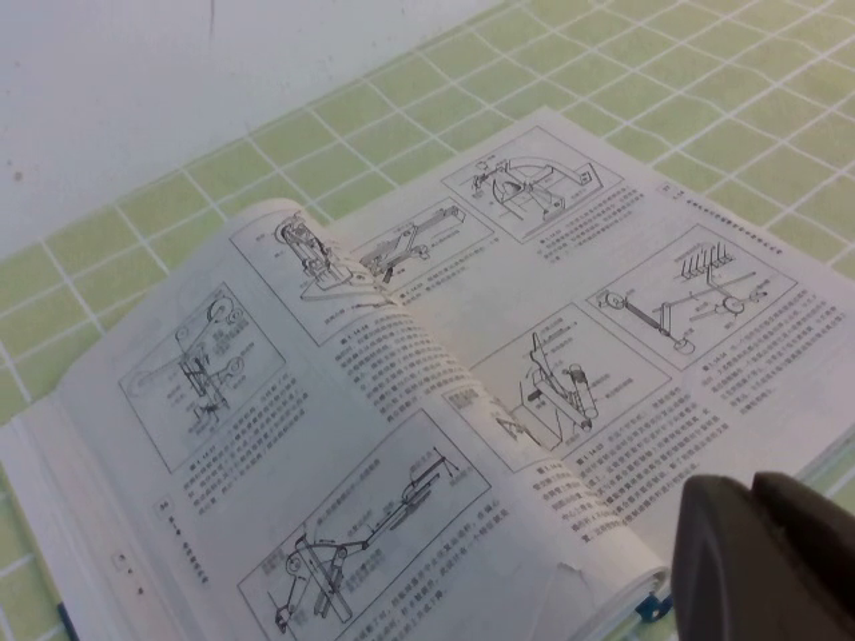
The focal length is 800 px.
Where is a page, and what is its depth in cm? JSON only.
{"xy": [660, 346], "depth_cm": 39.4}
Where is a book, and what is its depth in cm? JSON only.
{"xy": [422, 417], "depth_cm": 32.3}
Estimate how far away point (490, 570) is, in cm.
28.4
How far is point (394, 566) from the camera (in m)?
0.299
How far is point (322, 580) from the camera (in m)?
0.311
